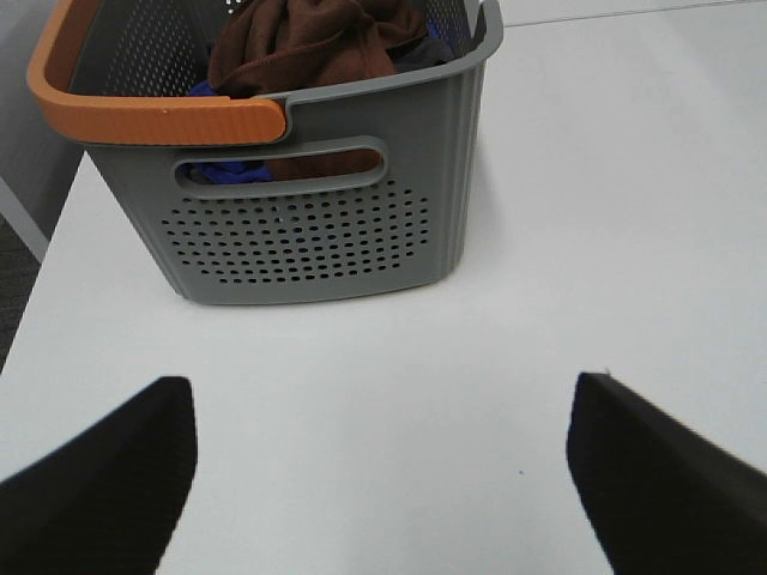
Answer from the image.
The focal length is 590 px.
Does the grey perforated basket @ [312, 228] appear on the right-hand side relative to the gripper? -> No.
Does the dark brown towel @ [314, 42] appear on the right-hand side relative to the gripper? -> No.
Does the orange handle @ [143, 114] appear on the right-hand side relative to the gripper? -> No.
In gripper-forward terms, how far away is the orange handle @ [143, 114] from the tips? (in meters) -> 0.209 m.
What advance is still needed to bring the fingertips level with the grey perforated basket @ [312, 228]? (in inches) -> 10.4 in.
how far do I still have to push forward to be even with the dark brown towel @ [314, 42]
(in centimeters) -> 34.4 cm.
